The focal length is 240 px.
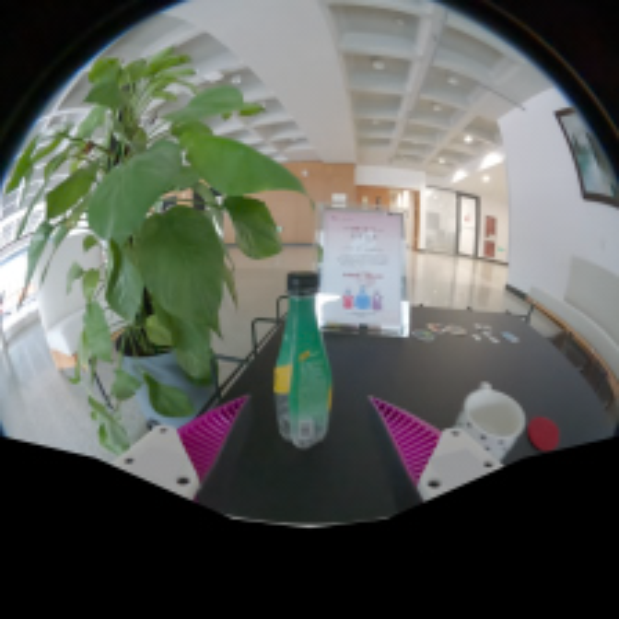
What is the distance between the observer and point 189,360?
19.43 inches

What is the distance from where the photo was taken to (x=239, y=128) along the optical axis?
398.5 cm

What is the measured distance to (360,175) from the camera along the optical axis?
6627 mm

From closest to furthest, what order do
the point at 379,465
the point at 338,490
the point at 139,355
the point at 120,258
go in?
1. the point at 338,490
2. the point at 379,465
3. the point at 120,258
4. the point at 139,355

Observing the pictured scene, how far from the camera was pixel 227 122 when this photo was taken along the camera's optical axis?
3754mm

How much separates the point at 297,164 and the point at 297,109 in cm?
374.7

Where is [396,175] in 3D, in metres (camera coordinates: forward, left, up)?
(6.441, -2.735, 4.210)

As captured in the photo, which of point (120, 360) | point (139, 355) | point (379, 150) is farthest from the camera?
point (379, 150)

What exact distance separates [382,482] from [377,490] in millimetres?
14

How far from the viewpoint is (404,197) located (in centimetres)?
664.3

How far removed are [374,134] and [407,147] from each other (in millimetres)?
1298

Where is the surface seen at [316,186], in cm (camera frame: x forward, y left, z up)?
(670.0, -19.8, 371.8)

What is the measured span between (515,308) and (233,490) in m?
3.358

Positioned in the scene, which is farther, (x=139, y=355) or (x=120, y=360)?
(x=139, y=355)

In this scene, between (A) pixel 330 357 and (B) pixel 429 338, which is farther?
(B) pixel 429 338

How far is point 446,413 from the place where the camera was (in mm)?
305

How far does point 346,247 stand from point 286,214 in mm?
7085

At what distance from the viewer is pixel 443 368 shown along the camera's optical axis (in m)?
0.425

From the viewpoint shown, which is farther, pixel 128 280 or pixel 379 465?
pixel 128 280

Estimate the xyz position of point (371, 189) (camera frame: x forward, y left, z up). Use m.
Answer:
(6.702, -1.920, 3.716)

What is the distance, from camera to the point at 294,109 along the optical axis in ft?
9.859

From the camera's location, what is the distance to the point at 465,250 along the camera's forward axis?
6802mm

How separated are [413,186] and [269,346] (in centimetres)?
789.1
